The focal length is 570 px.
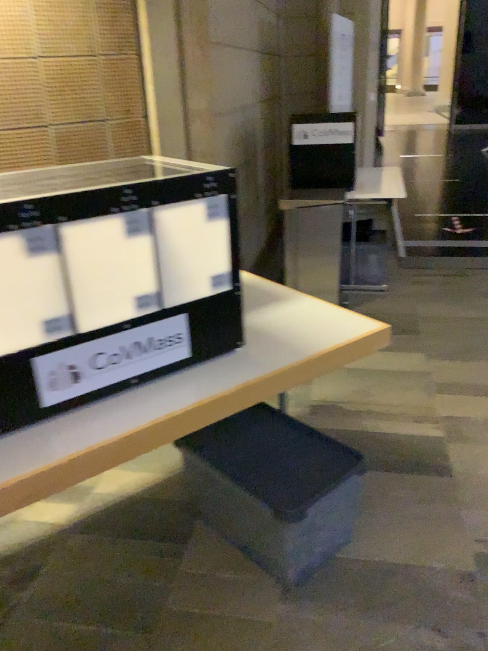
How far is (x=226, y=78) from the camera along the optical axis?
3965mm

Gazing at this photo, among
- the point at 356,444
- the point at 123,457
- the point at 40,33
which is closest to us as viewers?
the point at 123,457

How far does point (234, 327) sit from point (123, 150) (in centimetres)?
128

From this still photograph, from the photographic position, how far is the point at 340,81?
489cm

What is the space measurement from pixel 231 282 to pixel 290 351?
27cm

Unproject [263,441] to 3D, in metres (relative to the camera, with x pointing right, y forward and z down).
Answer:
(0.07, 1.94, 0.40)

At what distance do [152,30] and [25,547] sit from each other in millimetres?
2109

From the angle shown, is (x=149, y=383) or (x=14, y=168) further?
(x=14, y=168)

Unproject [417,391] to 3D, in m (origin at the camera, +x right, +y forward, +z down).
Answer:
(0.86, 2.80, 0.33)

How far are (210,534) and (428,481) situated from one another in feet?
2.83

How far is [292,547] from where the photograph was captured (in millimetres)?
1756

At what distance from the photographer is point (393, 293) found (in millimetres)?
4085

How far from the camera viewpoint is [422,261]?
476 centimetres

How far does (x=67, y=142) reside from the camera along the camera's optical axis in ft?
7.67

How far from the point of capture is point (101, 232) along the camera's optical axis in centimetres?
130

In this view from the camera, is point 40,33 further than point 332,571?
Yes

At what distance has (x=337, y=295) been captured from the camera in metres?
3.96

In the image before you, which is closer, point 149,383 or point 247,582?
point 149,383

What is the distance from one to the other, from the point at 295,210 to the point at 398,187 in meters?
1.72

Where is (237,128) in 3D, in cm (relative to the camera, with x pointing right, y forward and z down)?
(-5, 417, -145)

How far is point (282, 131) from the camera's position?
16.2ft

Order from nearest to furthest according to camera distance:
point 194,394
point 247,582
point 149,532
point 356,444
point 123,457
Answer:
point 123,457, point 194,394, point 247,582, point 149,532, point 356,444

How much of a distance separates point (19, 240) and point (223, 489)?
111cm
